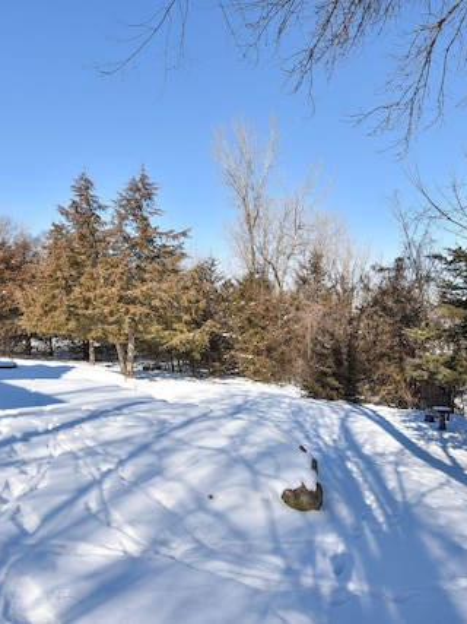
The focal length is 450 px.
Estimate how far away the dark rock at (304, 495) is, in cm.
420.7
